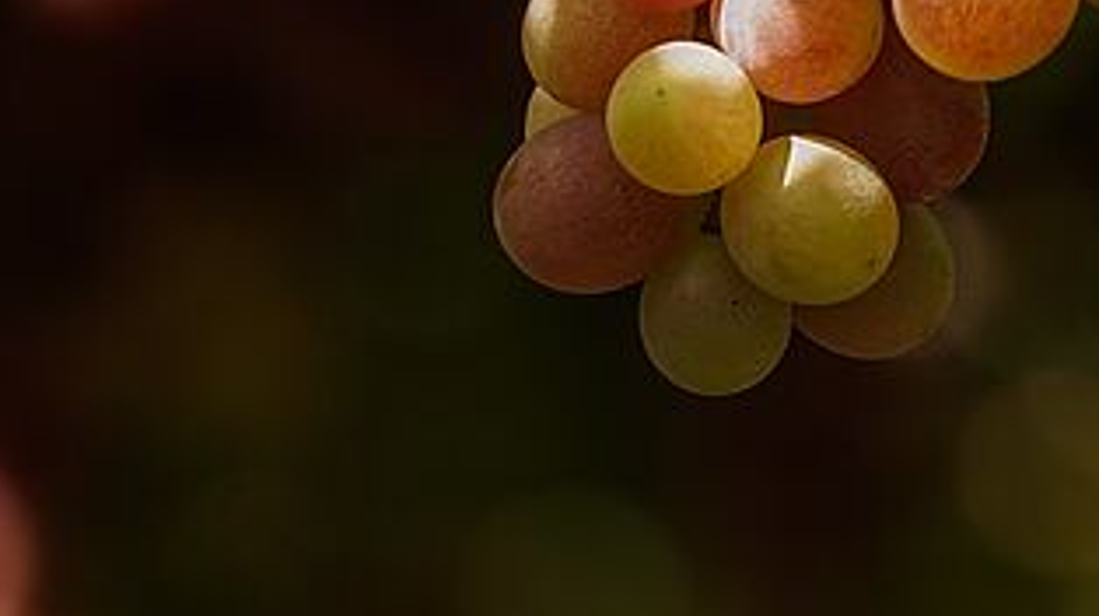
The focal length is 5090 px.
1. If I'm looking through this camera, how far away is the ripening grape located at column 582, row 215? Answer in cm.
~50.3 centimeters
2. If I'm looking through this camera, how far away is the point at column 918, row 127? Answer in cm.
~50.9 centimeters
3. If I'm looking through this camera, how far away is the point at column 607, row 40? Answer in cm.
~50.9 centimeters
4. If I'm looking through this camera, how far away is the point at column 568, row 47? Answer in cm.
~50.8 centimeters
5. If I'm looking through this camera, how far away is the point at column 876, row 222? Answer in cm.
~49.6 centimeters
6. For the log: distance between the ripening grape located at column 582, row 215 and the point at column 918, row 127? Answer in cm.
~3.5 centimeters
